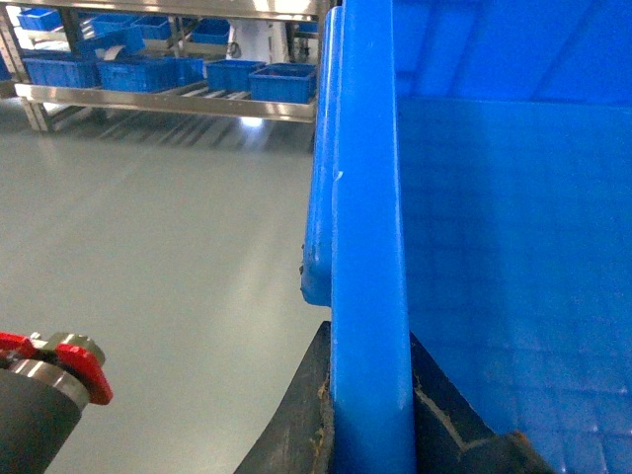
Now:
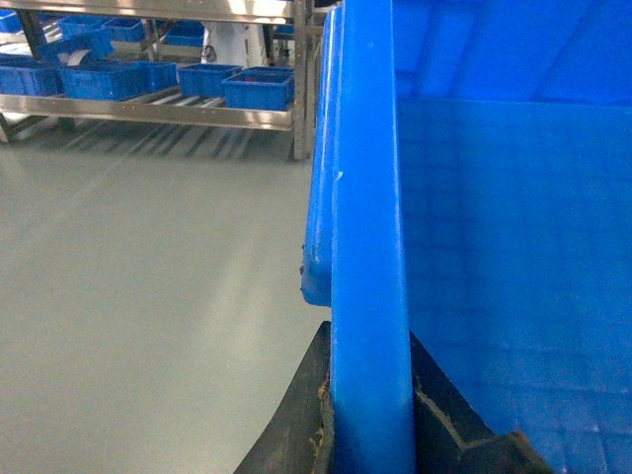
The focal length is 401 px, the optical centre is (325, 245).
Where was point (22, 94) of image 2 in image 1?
[64, 86]
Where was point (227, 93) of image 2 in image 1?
[253, 86]
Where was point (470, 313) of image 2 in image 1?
moved
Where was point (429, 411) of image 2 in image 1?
on the gripper
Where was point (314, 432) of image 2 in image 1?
on the gripper
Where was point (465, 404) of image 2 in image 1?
on the gripper
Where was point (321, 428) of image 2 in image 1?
on the gripper
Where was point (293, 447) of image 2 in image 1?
on the gripper
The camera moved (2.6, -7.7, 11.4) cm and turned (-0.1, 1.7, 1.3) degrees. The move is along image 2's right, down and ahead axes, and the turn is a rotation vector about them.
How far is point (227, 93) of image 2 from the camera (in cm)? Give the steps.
Same point in image 1: (253, 86)
Lens distortion: small
With the camera's turn undone = (253, 86) rotated by (0.1, -1.7, -1.3) degrees = (237, 86)
Disparity in x = 237 - 227 = 10 px
Pixels from centre = 237 - 325 = -88 px
Depth = (focal length × move right - pixels from centre × move ahead) / disparity = (401 × 2.6 - (-88) × 11.4) / 10 = (1042.6 - (-1003.2)) / 10 = 2045.8 / 10 = 204.6 cm
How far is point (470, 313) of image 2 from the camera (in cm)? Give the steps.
Same point in image 1: it moved, so can't triangulate
Estimated depth ≈ 23.9 cm
